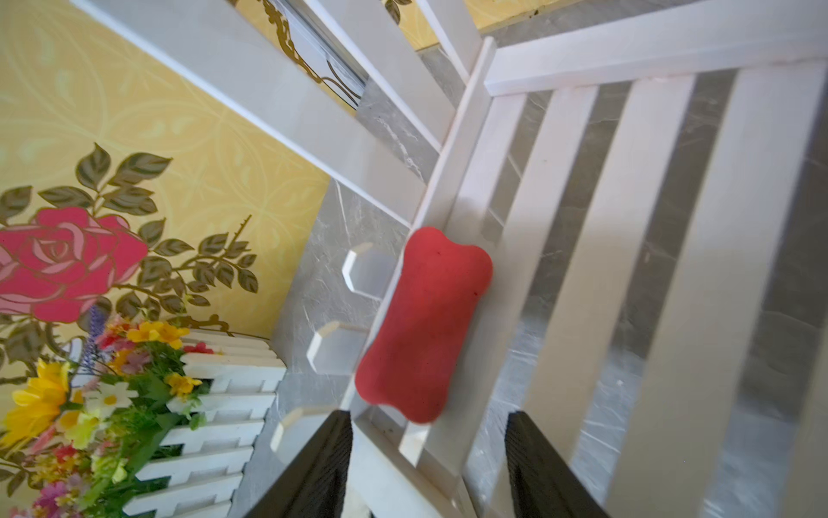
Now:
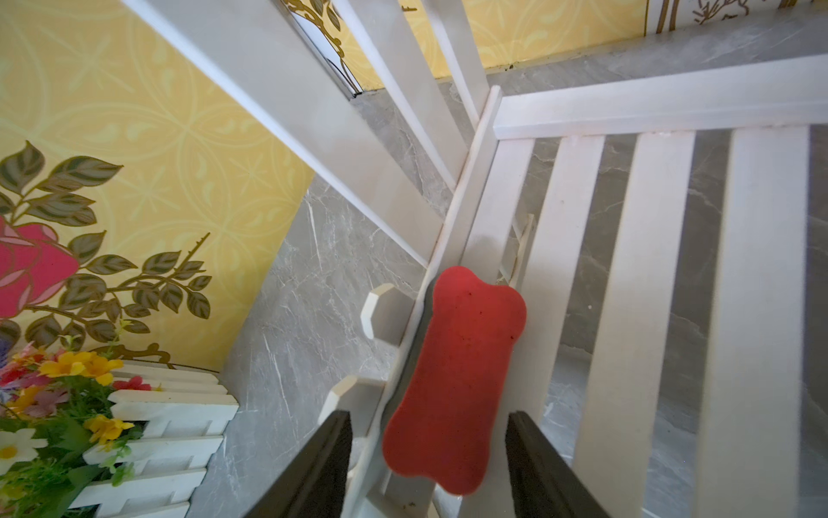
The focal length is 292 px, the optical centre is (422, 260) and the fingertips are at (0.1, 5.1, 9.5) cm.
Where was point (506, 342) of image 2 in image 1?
[470, 297]
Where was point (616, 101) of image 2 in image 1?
[609, 45]
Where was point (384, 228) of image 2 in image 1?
[363, 194]
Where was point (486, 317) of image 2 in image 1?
[452, 274]
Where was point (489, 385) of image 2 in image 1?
[451, 335]
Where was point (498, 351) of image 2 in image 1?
[462, 305]
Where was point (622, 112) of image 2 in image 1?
[612, 58]
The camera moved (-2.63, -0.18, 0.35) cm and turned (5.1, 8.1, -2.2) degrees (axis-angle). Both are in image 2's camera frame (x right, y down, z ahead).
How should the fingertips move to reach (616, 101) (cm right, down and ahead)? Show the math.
Match in image 1: (609, 45)
Lens distortion: small
Corrected for the turn = (609, 45) rotated by (-5.1, -8.1, 2.2) degrees = (554, 102)
Disparity in x = 554 - 616 = -62 px
Pixels from centre = 554 - 422 = 132 px
Depth = (focal length * move right - pixels from centre * move ahead) / disparity = (292 * (-2.63) - 132 * 0.35) / (-62) = (-767.96 - 46.2) / (-62) = -814.16 / (-62) = 13.1 cm
Right of the camera ≈ 8.7 cm
Down from the camera ≈ -6.7 cm
Offset = (right, down, depth) - fingertips = (8.7, -6.7, 13.1) - (0.1, 5.1, 9.5) = (8.6, -11.8, 3.6) cm
Between the fingers? no
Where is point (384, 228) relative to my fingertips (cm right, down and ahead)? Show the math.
Match in image 1: (363, 194)
Lens distortion: small
Corrected for the turn = (363, 194) rotated by (-5.1, -8.1, 2.2) degrees = (322, 216)
Disparity in x = 322 - 384 = -62 px
Pixels from centre = 322 - 422 = -100 px
Depth = (focal length * move right - pixels from centre * move ahead) / disparity = (292 * (-2.63) - (-100) * 0.35) / (-62) = (-767.96 - (-35)) / (-62) = -732.96 / (-62) = 11.8 cm
Right of the camera = (x - centre x) * depth / focal length = (384 - 422) * 11.8 / 292 = -1.5 cm
Down from the camera = (y - centre y) * depth / focal length = (228 - 260) * 11.8 / 292 = -1.3 cm
Offset = (right, down, depth) - fingertips = (-1.5, -1.3, 11.8) - (0.1, 5.1, 9.5) = (-1.6, -6.4, 2.3) cm
Between the fingers? no
